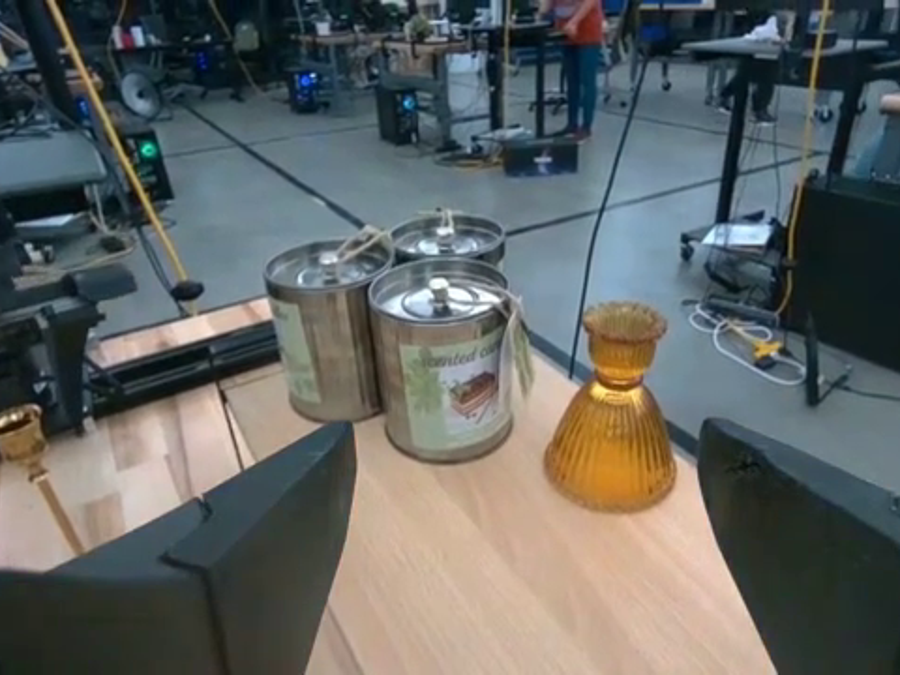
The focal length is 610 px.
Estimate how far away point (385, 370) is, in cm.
32.6
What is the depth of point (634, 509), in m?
0.301
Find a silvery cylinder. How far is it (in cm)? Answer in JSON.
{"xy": [437, 315], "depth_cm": 30.1}
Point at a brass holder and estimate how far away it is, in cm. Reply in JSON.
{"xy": [14, 432], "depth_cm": 35.9}
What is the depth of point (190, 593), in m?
0.055
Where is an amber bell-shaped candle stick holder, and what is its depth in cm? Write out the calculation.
Location: (610, 458)
Edges: (610, 302), (610, 510)
Apparent size = 510 − 302 = 208 px
Real size ≈ 10.3 cm
Distance from the camera = focal length × real size / apparent size = 610 × 10.3 / 208 = 30.2 cm
